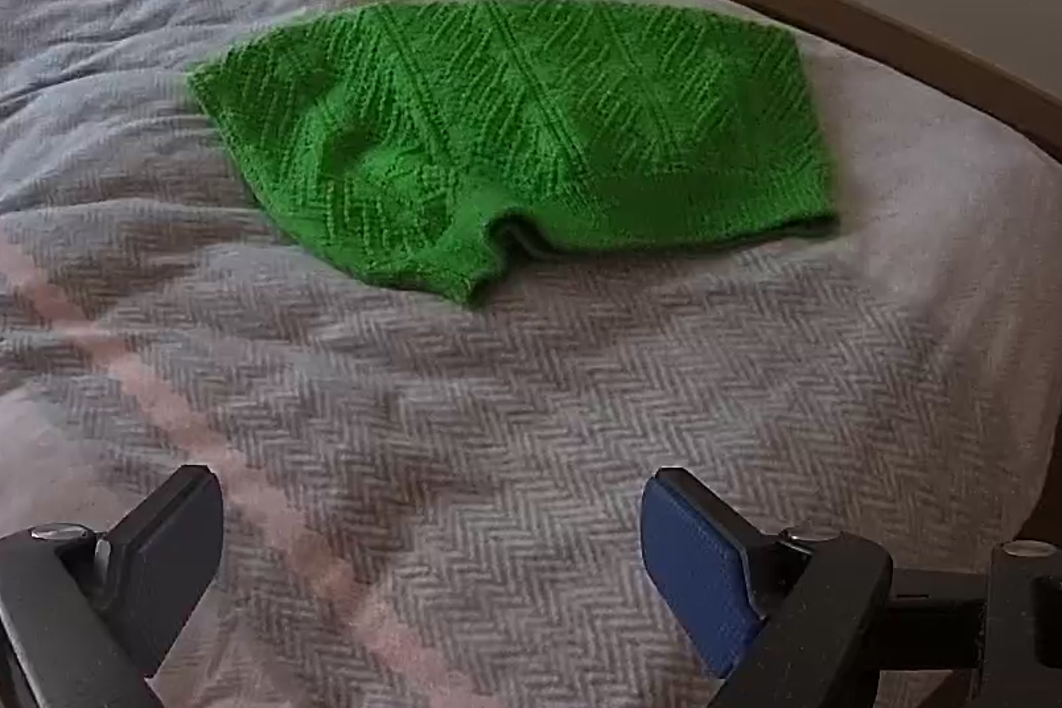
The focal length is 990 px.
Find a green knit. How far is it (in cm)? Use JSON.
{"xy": [416, 144], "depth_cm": 71.9}
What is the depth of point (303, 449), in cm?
56.7
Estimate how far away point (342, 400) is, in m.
0.589
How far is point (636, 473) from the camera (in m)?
0.546
